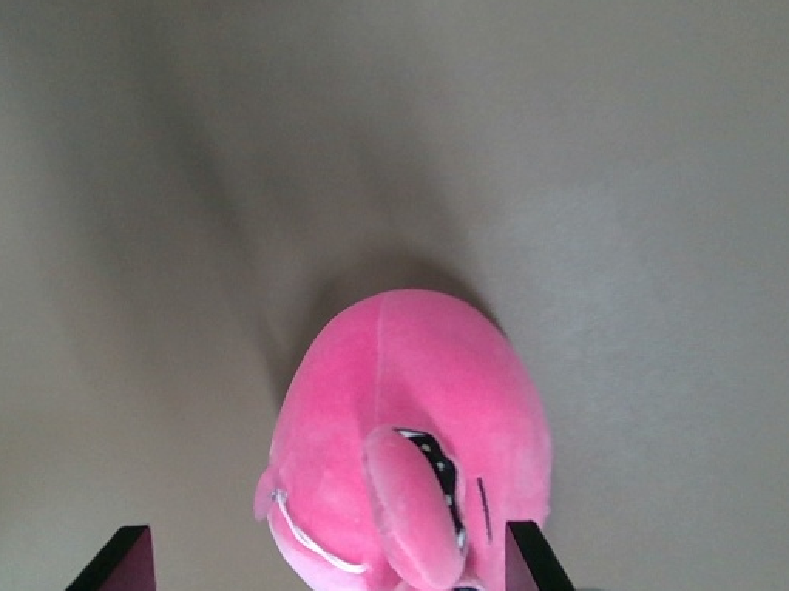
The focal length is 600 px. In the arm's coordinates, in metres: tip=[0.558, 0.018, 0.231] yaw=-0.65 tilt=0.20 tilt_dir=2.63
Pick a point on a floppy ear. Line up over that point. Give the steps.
Floppy ear: at (413, 517)
Going straight down, the gripper lands at: (373, 449)
Error right in the image ~ 0.017 m
Error up in the image ~ -0.019 m
Image right, in the arm's axes = (cos(yaw), sin(yaw)) = (cos(-0.65), sin(-0.65)) = (0.796, -0.605)
Image up, in the arm's axes = (-sin(yaw), cos(yaw)) = (0.605, 0.796)
Move = error right * image right + error up * image up = 0.017 * (0.796, -0.605) + (-0.019) * (0.605, 0.796) = (0.002, -0.025) m
Target = tip + move = (0.558, 0.018) + (0.002, -0.025) = (0.560, -0.007) m
Length of the move = sqrt(0.002**2 + (-0.025)**2) = 0.025 m
Already lined up (within 0.02 m)? 0.025 >= 0.02, so no
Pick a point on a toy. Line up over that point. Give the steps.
Toy: at (413, 445)
Going straight down, the gripper lands at: (373, 449)
Error right in the image ~ 0.015 m
Error up in the image ~ 0.000 m
Image right, in the arm's axes = (cos(yaw), sin(yaw)) = (cos(-0.65), sin(-0.65)) = (0.796, -0.605)
Image up, in the arm's axes = (-sin(yaw), cos(yaw)) = (0.605, 0.796)
Move = error right * image right + error up * image up = 0.015 * (0.796, -0.605) + 0.000 * (0.605, 0.796) = (0.012, -0.009) m
Target = tip + move = (0.558, 0.018) + (0.012, -0.009) = (0.570, 0.009) m
Length of the move = sqrt(0.012**2 + (-0.009)**2) = 0.015 m
Already lined up (within 0.02 m)? 0.015 < 0.02, so yes
